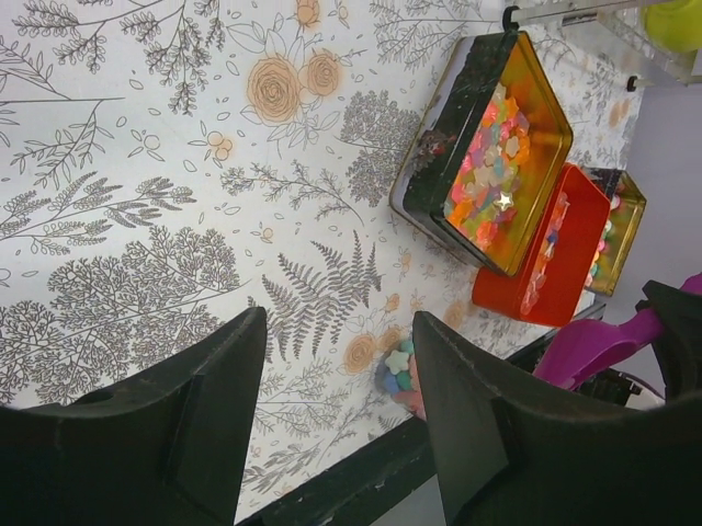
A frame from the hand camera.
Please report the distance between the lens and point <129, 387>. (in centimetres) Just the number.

8.0

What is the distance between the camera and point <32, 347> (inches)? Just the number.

8.7

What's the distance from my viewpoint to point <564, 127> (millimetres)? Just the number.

446

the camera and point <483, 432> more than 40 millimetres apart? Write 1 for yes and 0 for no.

1

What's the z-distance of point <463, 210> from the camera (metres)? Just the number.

0.426

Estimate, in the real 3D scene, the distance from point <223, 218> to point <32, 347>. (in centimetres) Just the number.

12.4

